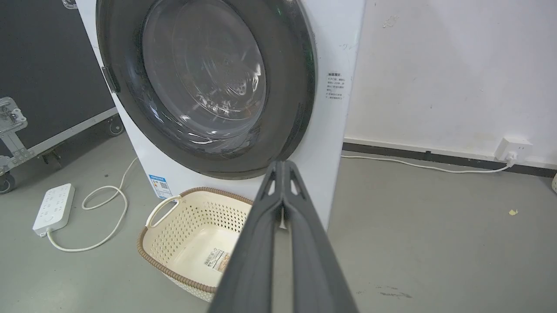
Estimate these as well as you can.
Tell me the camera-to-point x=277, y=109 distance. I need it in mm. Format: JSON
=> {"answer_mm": 401}
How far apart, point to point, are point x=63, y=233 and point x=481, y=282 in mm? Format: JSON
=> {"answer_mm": 1285}
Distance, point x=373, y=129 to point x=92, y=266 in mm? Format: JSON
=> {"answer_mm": 1131}
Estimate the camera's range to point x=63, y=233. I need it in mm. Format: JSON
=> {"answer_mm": 696}
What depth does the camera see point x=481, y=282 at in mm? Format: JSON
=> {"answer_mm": 529}
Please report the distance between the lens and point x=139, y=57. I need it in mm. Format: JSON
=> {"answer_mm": 473}
